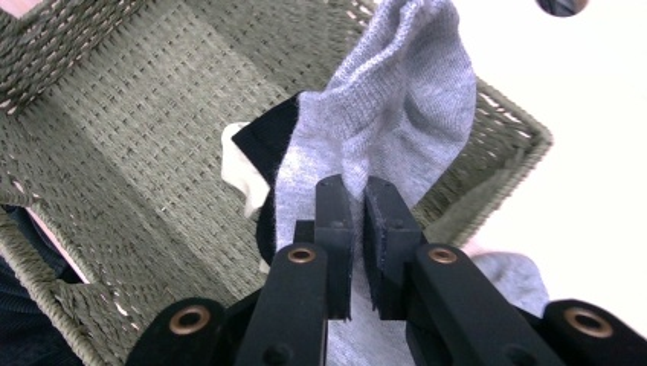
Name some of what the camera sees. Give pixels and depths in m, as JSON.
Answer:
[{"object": "basket", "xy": [122, 153], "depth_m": 0.321}]

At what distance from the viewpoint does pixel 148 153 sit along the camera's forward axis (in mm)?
319

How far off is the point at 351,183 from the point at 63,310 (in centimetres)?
18.6

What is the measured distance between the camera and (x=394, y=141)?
136 millimetres

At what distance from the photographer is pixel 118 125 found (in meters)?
0.33

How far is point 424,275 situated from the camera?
66 mm

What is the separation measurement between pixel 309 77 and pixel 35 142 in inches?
11.05

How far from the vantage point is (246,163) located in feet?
0.95

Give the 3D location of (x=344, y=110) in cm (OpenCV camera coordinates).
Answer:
(0.6, -2.0, 9.3)

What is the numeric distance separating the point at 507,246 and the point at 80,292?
31.6cm

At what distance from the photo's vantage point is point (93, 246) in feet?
0.85

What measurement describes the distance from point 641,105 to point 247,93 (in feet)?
1.17

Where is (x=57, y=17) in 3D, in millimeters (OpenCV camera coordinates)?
(-242, -150, 300)

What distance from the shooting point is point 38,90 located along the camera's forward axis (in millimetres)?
335

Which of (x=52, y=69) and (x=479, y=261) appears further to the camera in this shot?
(x=52, y=69)

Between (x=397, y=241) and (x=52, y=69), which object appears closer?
(x=397, y=241)

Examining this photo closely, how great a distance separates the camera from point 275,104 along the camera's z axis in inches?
12.56

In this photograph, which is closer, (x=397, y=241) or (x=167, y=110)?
(x=397, y=241)
